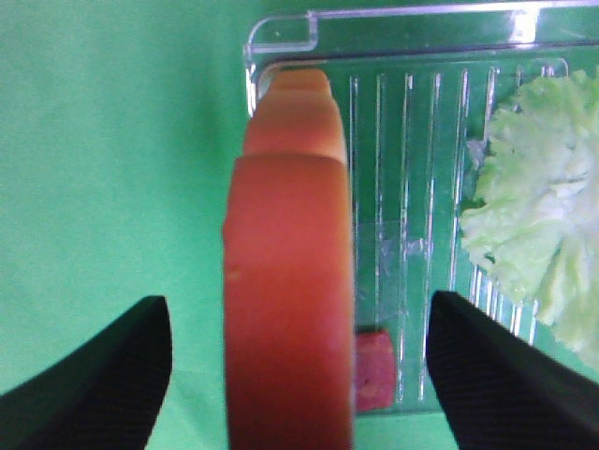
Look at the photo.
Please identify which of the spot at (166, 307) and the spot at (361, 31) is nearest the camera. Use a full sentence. Between the spot at (166, 307) and the spot at (361, 31), the one more in the foreground is the spot at (166, 307).
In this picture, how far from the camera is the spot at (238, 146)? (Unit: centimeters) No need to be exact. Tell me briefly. The spot at (238, 146) is at a depth of 19 centimeters.
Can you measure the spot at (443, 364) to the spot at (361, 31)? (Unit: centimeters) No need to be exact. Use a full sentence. The Euclidean distance from the spot at (443, 364) to the spot at (361, 31) measures 13 centimeters.
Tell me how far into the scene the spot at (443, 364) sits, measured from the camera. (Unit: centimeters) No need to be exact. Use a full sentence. The estimated depth of the spot at (443, 364) from the camera is 11 centimeters.
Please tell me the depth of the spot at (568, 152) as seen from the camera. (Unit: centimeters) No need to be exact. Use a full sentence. Along the camera's viewing axis, the spot at (568, 152) is 19 centimeters out.
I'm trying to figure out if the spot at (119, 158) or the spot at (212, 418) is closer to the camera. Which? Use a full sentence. Measured from the camera, the closer of the spot at (119, 158) and the spot at (212, 418) is the spot at (119, 158).
